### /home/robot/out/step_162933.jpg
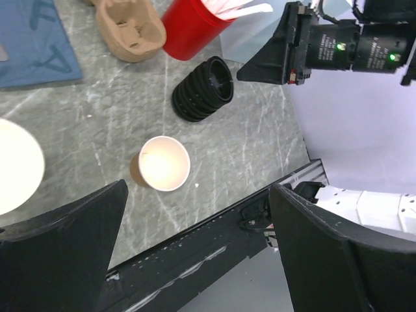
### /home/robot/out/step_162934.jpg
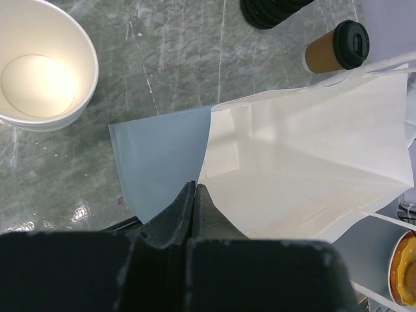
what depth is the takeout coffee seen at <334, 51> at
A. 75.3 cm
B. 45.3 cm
B
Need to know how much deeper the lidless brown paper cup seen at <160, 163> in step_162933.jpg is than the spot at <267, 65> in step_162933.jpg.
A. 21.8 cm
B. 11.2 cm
B
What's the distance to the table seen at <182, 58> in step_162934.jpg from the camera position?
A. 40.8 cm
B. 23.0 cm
A
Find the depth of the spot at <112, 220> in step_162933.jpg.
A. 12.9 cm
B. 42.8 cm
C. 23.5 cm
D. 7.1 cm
A
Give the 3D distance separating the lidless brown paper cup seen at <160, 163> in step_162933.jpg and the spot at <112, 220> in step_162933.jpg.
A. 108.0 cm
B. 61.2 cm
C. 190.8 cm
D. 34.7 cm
D
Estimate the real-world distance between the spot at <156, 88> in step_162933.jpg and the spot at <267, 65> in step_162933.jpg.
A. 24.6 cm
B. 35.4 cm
A
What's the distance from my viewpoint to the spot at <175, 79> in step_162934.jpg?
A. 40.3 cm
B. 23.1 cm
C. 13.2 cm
A
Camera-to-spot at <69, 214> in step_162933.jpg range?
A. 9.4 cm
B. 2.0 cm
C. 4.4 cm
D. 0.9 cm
A
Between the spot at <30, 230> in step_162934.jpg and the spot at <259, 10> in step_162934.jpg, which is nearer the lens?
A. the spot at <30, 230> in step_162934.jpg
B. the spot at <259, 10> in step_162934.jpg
A
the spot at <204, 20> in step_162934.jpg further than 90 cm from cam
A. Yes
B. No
B
